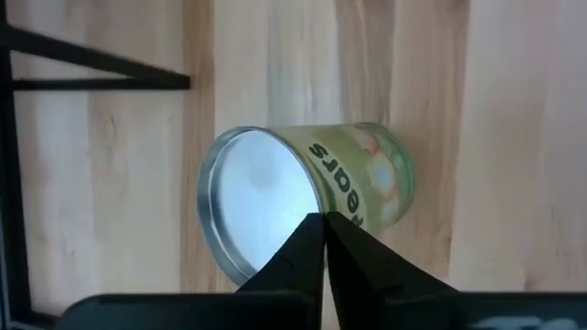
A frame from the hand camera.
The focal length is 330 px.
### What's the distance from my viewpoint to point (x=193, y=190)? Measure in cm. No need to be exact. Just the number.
28

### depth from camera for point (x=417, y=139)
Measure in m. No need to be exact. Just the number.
0.22

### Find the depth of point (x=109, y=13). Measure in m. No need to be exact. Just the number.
0.29

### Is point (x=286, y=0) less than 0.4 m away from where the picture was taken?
yes

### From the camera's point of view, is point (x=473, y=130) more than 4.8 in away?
yes

